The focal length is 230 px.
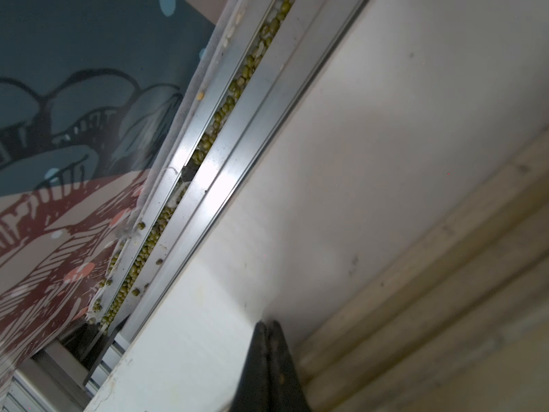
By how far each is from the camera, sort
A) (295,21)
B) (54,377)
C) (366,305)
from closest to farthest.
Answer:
(366,305), (295,21), (54,377)

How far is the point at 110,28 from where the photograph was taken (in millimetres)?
76

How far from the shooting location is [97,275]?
18.4 centimetres

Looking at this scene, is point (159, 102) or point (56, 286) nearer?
point (159, 102)

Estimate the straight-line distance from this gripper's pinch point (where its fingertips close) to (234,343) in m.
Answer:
0.019

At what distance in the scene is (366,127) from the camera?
0.067 metres

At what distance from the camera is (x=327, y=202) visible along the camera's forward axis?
7.5cm

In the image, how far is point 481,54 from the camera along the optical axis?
0.183 ft

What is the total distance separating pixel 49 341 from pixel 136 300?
86mm

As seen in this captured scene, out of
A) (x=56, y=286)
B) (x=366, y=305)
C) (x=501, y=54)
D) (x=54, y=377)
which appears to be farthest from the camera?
(x=54, y=377)

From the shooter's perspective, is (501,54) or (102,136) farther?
(102,136)

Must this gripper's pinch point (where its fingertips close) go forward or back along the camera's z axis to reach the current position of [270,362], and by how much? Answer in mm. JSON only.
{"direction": "back", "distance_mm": 22}

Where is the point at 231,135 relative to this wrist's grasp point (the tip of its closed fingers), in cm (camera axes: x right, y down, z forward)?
(-2.1, -8.6, 3.2)

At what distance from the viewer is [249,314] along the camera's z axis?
9.7 centimetres

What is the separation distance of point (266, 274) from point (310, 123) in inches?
2.10

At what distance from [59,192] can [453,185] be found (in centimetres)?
15.1

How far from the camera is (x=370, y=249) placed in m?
0.076

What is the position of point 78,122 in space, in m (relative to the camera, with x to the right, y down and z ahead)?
(-0.077, -0.031, 0.088)

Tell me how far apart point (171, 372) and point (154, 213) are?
91mm

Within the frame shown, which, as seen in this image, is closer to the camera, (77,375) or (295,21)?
(295,21)

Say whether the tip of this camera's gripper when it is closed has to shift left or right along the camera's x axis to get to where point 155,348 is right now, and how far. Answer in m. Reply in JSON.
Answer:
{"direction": "left", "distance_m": 0.060}

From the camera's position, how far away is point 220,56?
0.119 m

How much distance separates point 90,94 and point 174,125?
0.175ft

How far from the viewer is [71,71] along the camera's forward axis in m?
0.074

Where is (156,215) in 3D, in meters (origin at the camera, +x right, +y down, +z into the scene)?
(-0.083, 0.006, 0.160)

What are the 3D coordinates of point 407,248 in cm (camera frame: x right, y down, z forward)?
(4.1, 1.2, 7.3)

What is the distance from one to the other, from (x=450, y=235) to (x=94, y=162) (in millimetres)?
144
